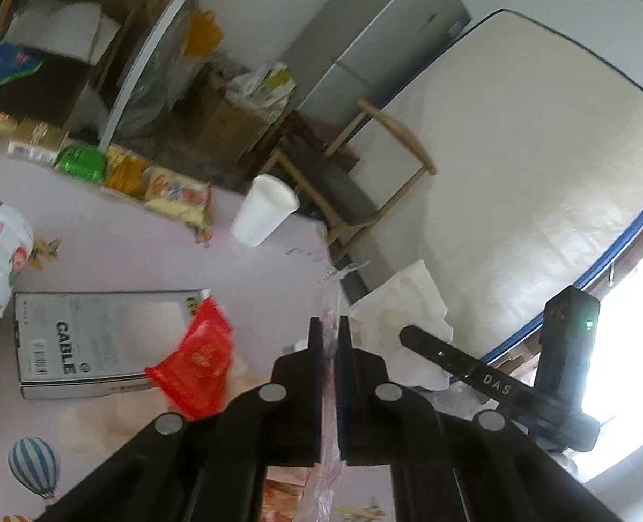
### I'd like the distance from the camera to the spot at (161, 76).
118.8 cm

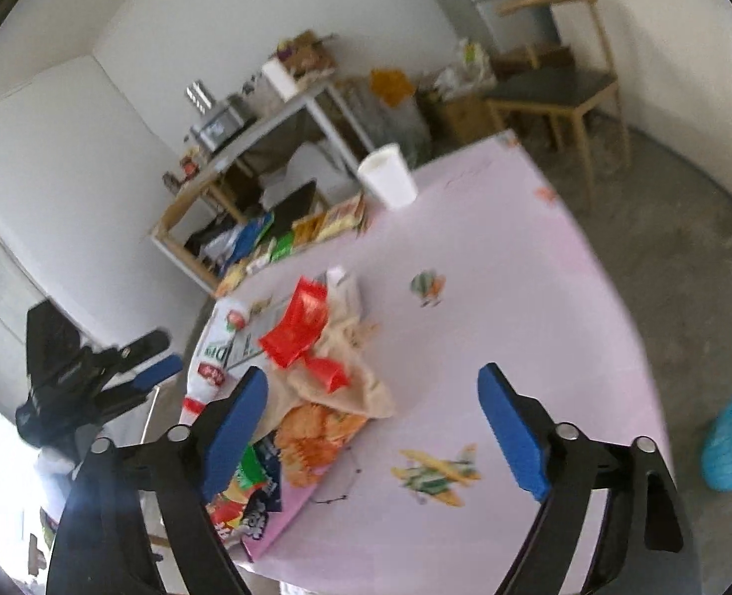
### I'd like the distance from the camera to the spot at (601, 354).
16.6 cm

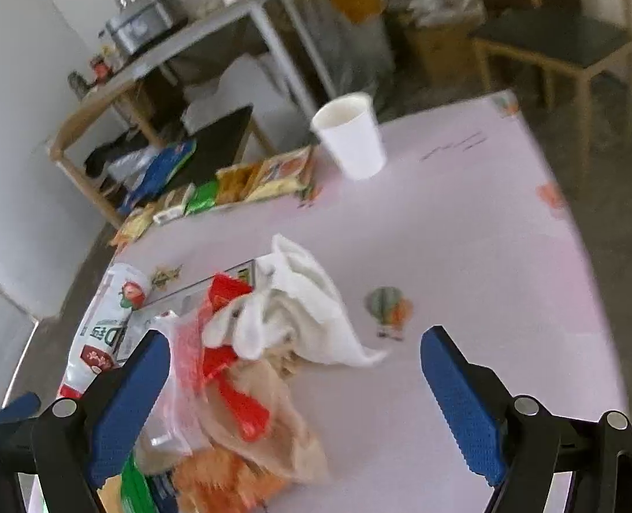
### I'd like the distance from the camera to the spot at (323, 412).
23.9 cm

